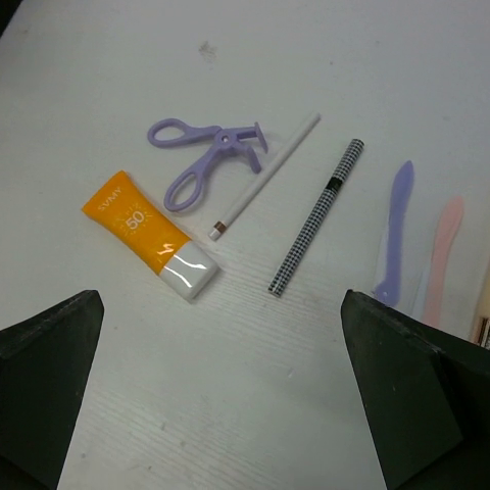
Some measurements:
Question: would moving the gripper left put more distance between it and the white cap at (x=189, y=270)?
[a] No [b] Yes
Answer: a

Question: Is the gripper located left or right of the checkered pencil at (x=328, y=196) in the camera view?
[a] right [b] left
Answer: b

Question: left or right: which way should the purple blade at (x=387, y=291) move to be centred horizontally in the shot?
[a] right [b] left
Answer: b

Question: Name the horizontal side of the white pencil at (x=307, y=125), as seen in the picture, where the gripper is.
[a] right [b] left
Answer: b

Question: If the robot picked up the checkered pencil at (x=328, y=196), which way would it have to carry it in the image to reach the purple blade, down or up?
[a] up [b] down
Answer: b

